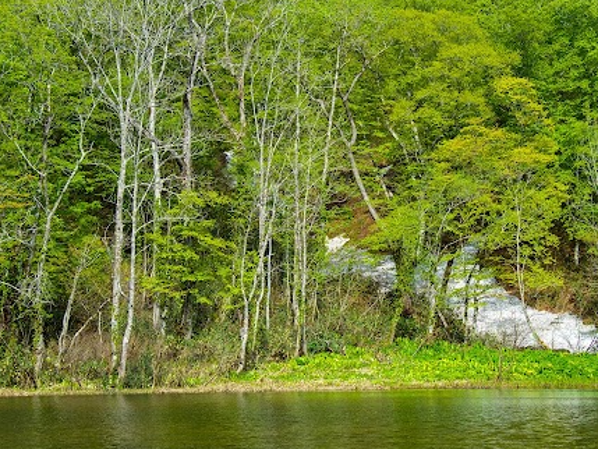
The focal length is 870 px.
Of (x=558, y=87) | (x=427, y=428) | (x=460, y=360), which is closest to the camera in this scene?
(x=427, y=428)

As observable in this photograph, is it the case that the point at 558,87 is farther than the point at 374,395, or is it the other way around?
the point at 558,87

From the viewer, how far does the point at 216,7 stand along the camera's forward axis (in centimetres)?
4263

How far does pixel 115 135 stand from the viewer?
4665 cm

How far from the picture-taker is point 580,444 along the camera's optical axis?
17.1 meters

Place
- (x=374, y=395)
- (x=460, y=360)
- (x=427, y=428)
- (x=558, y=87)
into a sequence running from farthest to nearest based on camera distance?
(x=558, y=87)
(x=460, y=360)
(x=374, y=395)
(x=427, y=428)

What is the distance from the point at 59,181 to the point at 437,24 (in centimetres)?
2139

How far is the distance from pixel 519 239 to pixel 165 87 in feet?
59.6

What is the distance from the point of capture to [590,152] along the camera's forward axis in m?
41.3

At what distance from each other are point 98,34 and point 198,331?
1406 centimetres

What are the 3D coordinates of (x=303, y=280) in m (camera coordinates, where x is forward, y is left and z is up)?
(38.47, -0.19, -2.50)

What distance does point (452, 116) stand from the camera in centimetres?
4613

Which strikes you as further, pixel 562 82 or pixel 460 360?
pixel 562 82

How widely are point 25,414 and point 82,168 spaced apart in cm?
2482

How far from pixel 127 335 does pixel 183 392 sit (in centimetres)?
358

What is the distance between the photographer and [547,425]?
65.8 feet

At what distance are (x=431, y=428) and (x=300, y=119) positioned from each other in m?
25.6

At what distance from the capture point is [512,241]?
1658 inches

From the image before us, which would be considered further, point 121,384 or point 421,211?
point 421,211

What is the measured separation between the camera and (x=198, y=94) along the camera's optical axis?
4638 centimetres

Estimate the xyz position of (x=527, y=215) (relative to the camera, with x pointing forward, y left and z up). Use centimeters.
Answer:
(4205, -1117, 45)

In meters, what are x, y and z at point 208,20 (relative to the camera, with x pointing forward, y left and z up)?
(42.55, 4.34, 9.84)

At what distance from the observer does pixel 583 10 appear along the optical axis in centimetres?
5330
